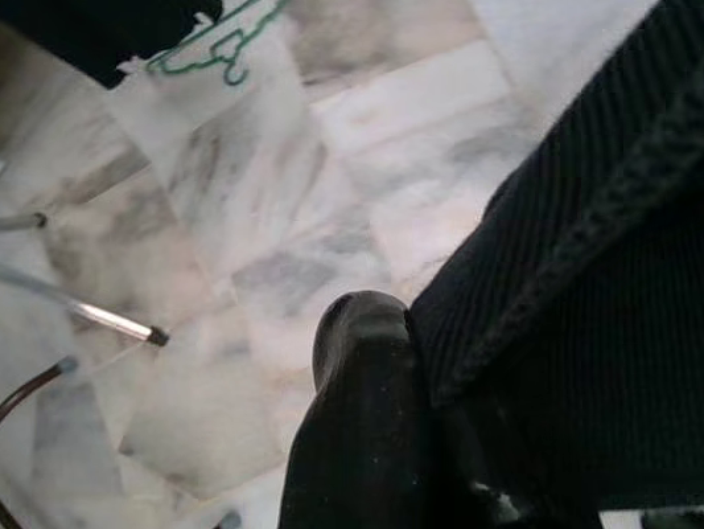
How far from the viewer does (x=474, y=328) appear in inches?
2.36

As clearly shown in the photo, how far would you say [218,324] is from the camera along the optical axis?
0.873 metres

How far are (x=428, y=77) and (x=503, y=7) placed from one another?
0.503ft

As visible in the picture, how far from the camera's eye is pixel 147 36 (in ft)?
2.568

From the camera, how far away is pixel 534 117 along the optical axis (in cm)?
76.5

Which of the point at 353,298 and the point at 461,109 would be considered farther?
the point at 461,109

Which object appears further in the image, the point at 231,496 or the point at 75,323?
the point at 75,323

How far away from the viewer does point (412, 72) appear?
0.843 meters

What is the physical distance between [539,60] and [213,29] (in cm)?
60.4

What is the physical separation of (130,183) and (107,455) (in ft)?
1.589

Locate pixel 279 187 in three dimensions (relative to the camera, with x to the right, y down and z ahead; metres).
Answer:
(-0.117, -0.126, 0.884)

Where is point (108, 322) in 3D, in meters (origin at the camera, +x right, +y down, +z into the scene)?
(-0.384, 0.092, 0.861)

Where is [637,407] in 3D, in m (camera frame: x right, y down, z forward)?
(0.046, 0.023, 0.083)

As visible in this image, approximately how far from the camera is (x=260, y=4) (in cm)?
99.0

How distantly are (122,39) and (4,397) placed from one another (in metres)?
0.698

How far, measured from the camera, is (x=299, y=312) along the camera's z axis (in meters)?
0.822

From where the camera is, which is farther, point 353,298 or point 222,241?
point 222,241

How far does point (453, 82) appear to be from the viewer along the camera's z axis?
81.5 cm

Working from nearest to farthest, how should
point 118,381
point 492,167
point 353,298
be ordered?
point 353,298 < point 492,167 < point 118,381

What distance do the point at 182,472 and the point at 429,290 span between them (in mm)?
877

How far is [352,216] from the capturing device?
82.6cm

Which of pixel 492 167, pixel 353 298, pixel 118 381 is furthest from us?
pixel 118 381
